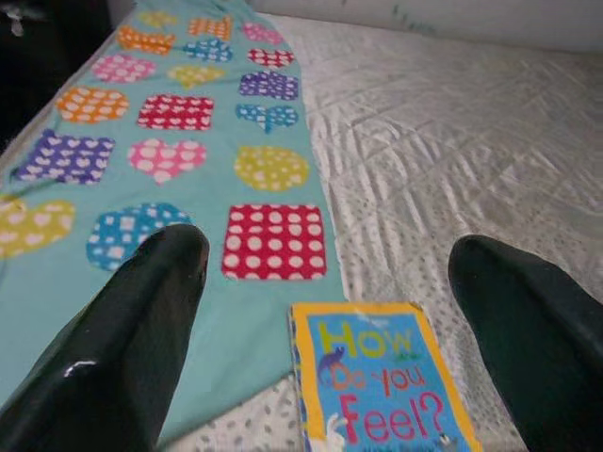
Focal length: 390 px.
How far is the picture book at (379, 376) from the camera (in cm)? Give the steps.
True size ≈ 16.6 cm
Endpoints: (297, 378), (451, 376)
Size in pixels = √((451 − 297)² + (378 − 376)²) = 154 px
Distance = focal length × true size / size in pixels = 390 × 16.6 / 154 = 42.0 cm
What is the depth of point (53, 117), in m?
0.668
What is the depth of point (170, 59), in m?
0.891
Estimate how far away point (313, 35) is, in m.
1.189
